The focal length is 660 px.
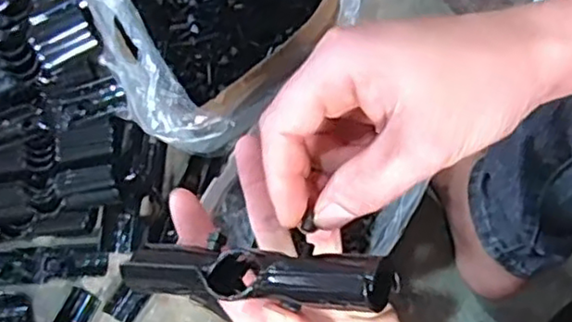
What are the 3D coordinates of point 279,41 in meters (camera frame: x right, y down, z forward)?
(-0.006, -0.109, 0.600)

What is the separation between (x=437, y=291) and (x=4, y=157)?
42.2 centimetres

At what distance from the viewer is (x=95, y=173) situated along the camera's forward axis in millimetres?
598

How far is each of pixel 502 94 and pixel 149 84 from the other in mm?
351

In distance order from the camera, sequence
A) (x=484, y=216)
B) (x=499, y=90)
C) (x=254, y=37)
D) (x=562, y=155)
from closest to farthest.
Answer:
(x=499, y=90) < (x=562, y=155) < (x=484, y=216) < (x=254, y=37)

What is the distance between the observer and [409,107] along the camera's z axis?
0.26 metres

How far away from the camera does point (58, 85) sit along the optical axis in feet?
1.98

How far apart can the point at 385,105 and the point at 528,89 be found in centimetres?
5.7

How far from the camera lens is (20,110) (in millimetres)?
599

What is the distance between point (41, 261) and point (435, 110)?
491mm

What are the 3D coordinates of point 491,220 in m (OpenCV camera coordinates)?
(0.168, 0.049, 0.537)

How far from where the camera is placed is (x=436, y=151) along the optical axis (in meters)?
0.26

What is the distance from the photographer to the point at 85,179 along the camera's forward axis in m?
0.60

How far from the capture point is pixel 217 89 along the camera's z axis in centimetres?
59.5

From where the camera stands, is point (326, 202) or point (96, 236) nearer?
point (326, 202)

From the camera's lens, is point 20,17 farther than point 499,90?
Yes

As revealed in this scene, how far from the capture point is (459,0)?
2.214 ft

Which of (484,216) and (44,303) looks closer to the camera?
(484,216)

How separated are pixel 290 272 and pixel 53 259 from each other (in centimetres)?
42.0

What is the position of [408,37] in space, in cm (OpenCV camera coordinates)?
(4.8, -4.9, 25.9)

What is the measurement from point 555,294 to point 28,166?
1.663 ft

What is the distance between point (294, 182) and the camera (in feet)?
0.93

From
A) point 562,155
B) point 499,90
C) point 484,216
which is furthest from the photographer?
point 484,216
